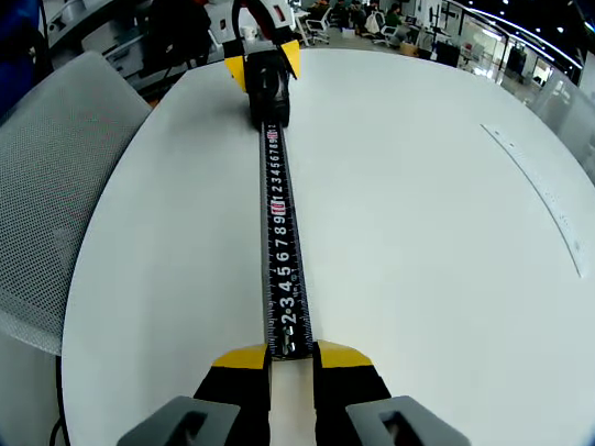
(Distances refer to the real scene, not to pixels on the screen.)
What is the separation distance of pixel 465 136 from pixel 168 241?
384mm

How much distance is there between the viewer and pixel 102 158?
249 mm

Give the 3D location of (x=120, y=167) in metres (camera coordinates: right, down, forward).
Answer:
(-0.235, -0.079, 0.241)

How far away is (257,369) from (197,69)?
0.682 m

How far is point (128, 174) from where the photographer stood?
22.9 centimetres

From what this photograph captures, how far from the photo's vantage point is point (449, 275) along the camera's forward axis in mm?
144

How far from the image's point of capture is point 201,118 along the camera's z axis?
28.9 cm

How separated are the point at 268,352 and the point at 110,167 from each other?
13.71 inches

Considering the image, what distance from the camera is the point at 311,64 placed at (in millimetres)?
419

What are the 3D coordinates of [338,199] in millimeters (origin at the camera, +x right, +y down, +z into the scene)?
(33, -19, 187)

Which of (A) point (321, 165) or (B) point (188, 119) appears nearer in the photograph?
(A) point (321, 165)

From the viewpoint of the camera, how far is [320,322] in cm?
13.1

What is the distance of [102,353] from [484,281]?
305mm

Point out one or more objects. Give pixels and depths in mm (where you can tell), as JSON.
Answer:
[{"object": "grey mesh chair", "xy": [13, 219]}, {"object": "white power strip", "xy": [547, 197]}, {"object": "black tape measure case", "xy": [267, 85], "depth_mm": 215}]

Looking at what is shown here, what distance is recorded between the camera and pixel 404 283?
143 millimetres

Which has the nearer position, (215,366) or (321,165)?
(215,366)

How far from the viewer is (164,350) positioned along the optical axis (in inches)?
4.67
